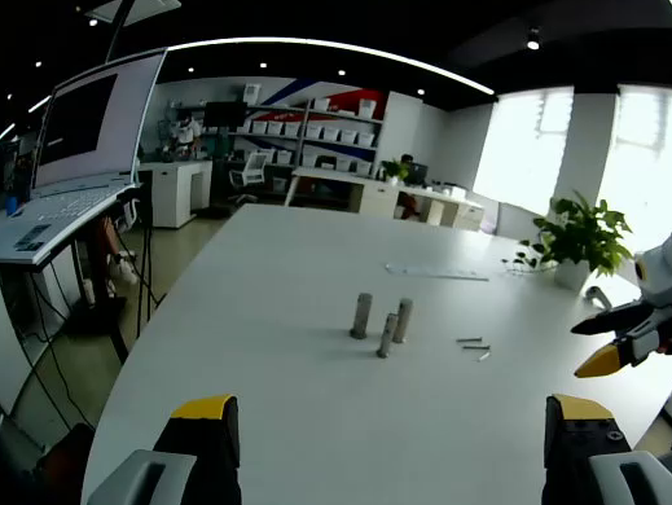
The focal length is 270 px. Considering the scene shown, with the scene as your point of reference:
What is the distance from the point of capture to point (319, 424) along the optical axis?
233 millimetres

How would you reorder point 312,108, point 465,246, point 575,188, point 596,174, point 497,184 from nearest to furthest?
point 465,246
point 596,174
point 575,188
point 497,184
point 312,108

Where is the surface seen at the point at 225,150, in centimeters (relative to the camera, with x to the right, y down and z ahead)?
(-175.2, -158.0, 383.2)

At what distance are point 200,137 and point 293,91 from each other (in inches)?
82.02

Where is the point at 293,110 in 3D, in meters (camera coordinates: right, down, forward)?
(-0.921, -2.724, 4.775)

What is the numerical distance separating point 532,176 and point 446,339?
143.07 inches

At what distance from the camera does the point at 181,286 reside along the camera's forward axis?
405 mm

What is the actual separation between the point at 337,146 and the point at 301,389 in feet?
17.242

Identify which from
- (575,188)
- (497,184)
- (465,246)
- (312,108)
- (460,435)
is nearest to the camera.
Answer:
(460,435)

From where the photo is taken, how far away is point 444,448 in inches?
8.36

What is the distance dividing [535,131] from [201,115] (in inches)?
200.41

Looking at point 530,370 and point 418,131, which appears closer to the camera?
point 530,370

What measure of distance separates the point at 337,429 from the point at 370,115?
5493 mm

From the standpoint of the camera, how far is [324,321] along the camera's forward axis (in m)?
0.403

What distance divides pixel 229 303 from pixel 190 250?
2.389 meters

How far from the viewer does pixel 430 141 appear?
16.854ft

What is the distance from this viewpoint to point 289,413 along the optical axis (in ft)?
0.782

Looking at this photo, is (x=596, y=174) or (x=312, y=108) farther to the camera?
(x=312, y=108)

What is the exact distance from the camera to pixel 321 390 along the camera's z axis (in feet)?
0.905

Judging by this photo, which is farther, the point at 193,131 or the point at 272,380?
the point at 193,131

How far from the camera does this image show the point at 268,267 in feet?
1.753

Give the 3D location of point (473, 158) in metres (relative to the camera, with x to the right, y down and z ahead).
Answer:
(2.401, -1.780, 4.348)

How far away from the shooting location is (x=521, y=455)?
193mm
